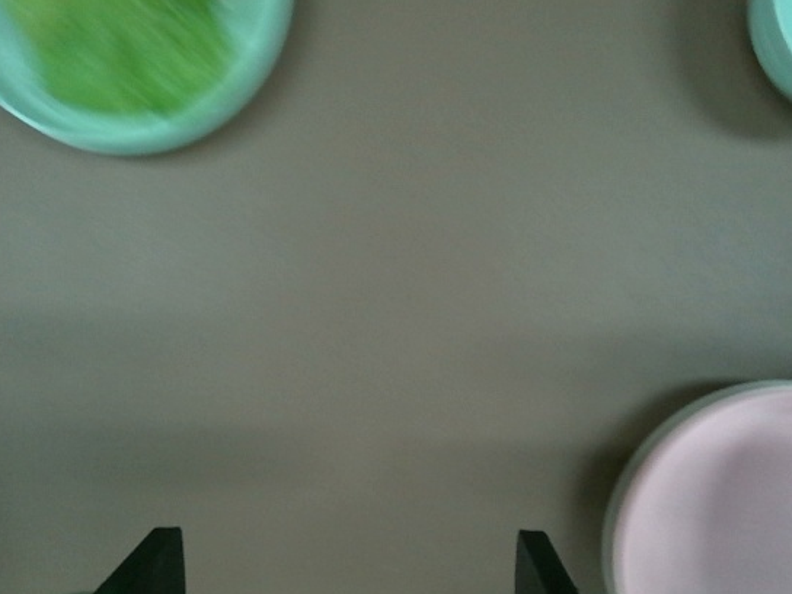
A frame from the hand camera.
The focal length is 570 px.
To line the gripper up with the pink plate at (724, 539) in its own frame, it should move 215mm to the right and 67mm down.
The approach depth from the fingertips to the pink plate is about 168mm.
